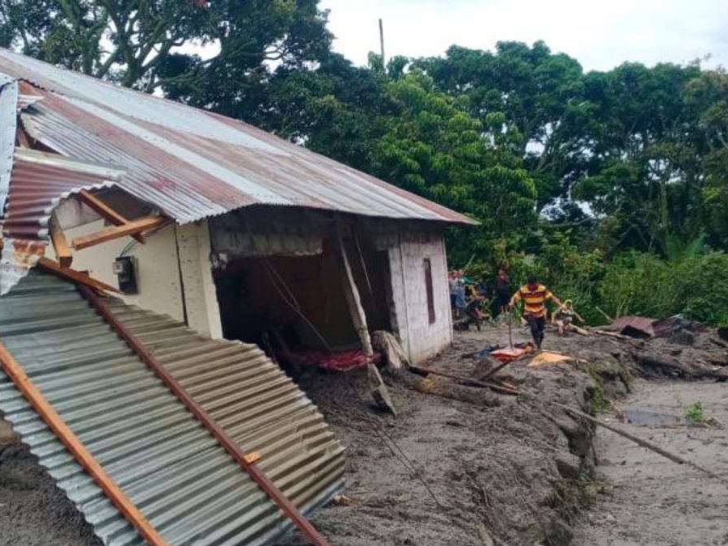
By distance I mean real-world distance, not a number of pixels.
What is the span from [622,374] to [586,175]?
1562cm

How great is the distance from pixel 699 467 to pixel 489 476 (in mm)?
3690

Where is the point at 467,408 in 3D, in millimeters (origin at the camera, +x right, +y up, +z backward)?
(1265, -1656, -10289)

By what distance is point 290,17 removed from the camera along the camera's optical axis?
22.5 metres

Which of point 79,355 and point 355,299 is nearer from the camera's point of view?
point 79,355

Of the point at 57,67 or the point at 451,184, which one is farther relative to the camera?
the point at 451,184

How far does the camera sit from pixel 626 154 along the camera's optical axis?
29.5m

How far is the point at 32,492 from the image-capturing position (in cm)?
645

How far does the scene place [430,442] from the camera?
341 inches

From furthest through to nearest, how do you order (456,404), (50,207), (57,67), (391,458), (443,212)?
(443,212), (57,67), (456,404), (391,458), (50,207)

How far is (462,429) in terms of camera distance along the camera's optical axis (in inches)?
365

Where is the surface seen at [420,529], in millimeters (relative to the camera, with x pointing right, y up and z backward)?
(419, -1911, -6254)

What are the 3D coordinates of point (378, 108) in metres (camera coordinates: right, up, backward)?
(0.40, 4.70, -24.00)

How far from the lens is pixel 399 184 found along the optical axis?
22500 millimetres

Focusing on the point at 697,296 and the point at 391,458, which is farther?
the point at 697,296

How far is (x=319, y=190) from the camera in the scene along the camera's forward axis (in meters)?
11.1

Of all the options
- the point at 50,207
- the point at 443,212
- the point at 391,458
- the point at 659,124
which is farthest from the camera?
the point at 659,124

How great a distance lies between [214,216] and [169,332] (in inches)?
52.1

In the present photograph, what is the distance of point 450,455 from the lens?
8.16 m

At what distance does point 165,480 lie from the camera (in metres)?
5.26

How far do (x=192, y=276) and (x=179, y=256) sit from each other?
0.24m

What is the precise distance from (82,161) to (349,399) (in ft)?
15.5

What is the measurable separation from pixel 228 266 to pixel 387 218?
2755 millimetres
